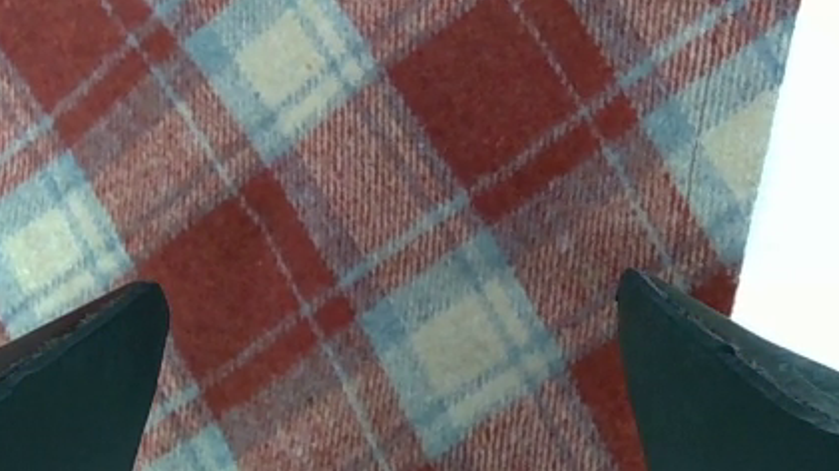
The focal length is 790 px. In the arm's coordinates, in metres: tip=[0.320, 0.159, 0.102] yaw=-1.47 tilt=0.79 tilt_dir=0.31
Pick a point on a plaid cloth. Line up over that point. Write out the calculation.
Plaid cloth: pixel (365, 26)
Where the gripper would land: (442, 244)
Gap right in the image ≈ -0.020 m
Gap up in the image ≈ 0.056 m
Image right, in the arm's axes = (cos(yaw), sin(yaw)) = (cos(-1.47), sin(-1.47)) = (0.101, -0.995)
Image up, in the arm's axes = (-sin(yaw), cos(yaw)) = (0.995, 0.101)
Move = gap right · image right + gap up · image up = -0.020 · (0.101, -0.995) + 0.056 · (0.995, 0.101) = (0.054, 0.026) m
New position = tip + move = (0.320, 0.159) + (0.054, 0.026) = (0.374, 0.185) m
Length of the move = √(0.054² + 0.026²) = 0.060 m
Lined up before the move (within 0.02 m)? 0.060 ≥ 0.02, so no
